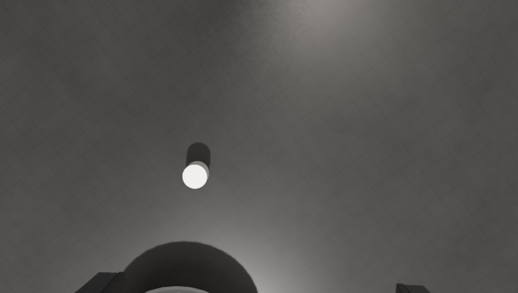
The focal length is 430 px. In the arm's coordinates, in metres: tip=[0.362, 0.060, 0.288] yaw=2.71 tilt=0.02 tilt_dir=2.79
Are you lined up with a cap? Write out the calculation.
Cap: pixel (195, 174)
Where the gripper would land: (258, 158)
Error right in the image ≈ -0.055 m
Error up in the image ≈ -0.013 m
Image right, in the arm's axes = (cos(yaw), sin(yaw)) = (cos(2.71), sin(2.71)) = (-0.908, 0.418)
Image up, in the arm's axes = (-sin(yaw), cos(yaw)) = (-0.418, -0.908)
Move = error right × image right + error up × image up = -0.055 × (-0.908, 0.418) + (-0.013) × (-0.418, -0.908) = (0.055, -0.011) m
New position = tip + move = (0.362, 0.060) + (0.055, -0.011) = (0.417, 0.049) m
Distance to move = √(0.055² + (-0.011)²) = 0.056 m
Lined up (within 0.02 m)? 0.056 ≥ 0.02, so no
